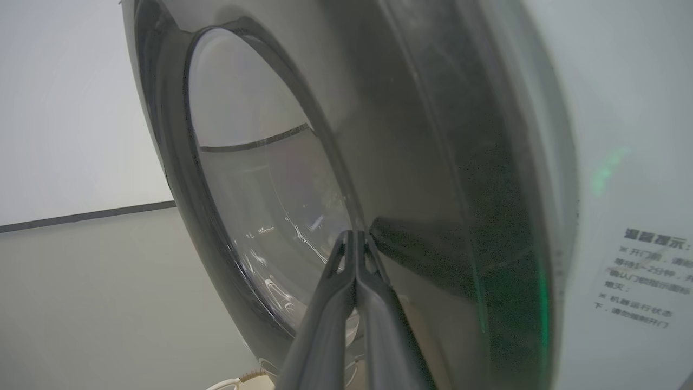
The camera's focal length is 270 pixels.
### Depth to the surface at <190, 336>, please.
About 66.9 centimetres

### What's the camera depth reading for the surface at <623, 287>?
About 10.5 centimetres

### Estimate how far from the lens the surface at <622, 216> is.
About 9.9 centimetres

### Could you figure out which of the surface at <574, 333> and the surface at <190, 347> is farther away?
The surface at <190, 347>

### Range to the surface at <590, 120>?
About 9.6 centimetres

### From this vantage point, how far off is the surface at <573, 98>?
About 9.6 centimetres

